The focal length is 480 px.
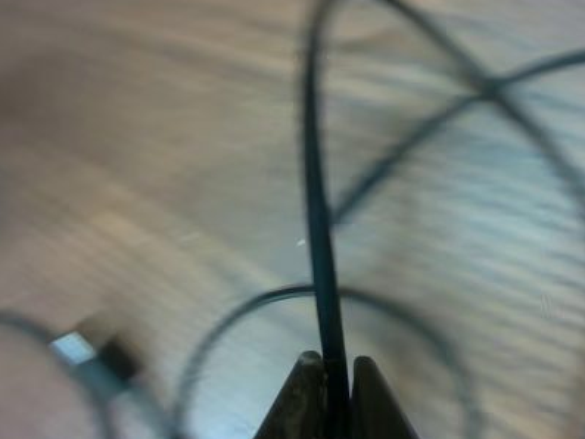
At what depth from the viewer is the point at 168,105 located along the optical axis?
0.19 meters

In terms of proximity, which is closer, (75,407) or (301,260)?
(301,260)

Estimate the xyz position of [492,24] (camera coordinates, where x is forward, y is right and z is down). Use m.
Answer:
(0.161, 0.072, -0.070)

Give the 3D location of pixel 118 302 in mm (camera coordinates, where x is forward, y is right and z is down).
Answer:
(201, -69, 33)

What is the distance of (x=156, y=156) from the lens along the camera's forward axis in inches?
7.64

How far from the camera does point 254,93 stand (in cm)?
18.3

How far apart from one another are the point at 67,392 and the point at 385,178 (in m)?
0.16

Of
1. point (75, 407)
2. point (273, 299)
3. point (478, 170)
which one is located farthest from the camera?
point (75, 407)

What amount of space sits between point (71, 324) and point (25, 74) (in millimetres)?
104

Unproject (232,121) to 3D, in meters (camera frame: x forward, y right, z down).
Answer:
(0.186, -0.023, -0.038)

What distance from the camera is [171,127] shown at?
0.630 ft

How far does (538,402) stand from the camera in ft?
0.54

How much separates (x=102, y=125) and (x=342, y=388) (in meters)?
0.16

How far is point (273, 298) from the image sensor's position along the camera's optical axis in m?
0.19

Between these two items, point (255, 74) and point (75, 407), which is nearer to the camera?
point (255, 74)

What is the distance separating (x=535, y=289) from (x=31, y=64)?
21.6cm

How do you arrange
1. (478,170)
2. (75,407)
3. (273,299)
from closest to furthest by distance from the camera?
(478,170) < (273,299) < (75,407)

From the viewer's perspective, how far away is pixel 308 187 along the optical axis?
0.591 feet

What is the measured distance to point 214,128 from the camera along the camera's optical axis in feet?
0.62

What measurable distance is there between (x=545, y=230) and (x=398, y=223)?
5.2cm

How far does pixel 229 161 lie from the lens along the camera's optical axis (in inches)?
7.37

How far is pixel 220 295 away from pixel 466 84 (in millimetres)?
122

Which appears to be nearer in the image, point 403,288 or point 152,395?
point 403,288
